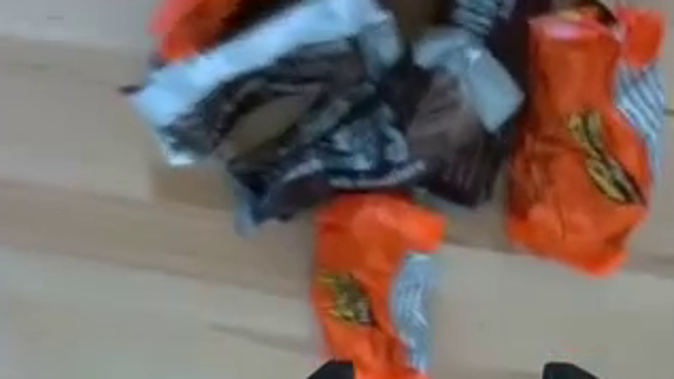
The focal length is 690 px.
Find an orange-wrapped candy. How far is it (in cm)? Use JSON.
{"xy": [377, 237], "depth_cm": 18.3}
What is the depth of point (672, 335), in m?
0.214
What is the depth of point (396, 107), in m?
0.160
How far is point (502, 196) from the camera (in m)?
0.188
